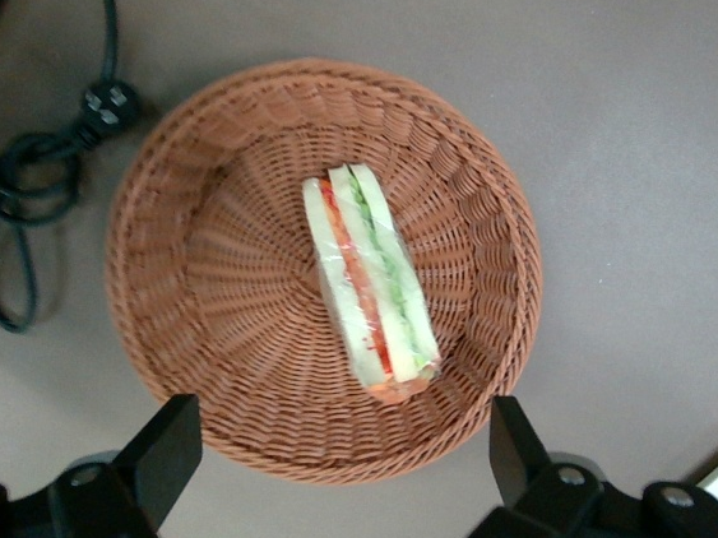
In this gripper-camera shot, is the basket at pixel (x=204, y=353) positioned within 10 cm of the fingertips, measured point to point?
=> No
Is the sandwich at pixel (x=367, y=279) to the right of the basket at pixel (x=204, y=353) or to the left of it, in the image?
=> Right
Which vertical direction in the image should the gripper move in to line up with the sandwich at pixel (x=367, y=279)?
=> Up
